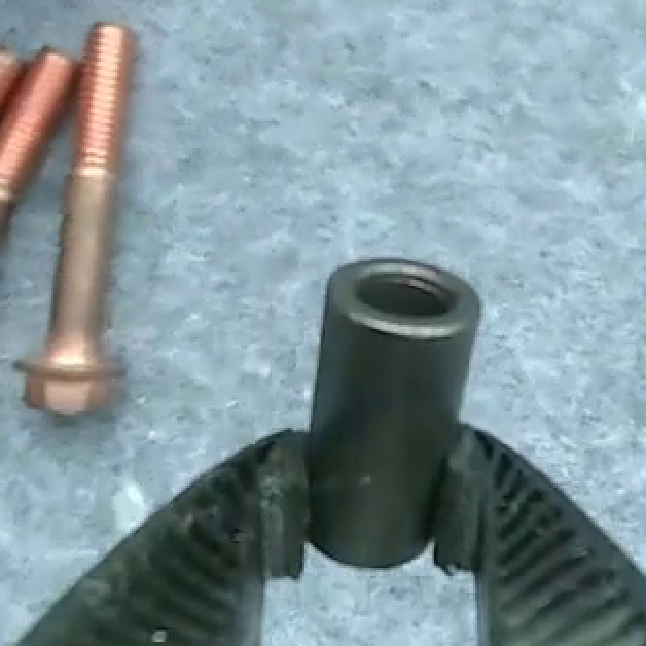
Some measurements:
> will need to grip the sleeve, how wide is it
1.8cm
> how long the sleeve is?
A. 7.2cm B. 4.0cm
B
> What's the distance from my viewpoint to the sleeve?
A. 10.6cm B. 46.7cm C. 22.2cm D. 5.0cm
A
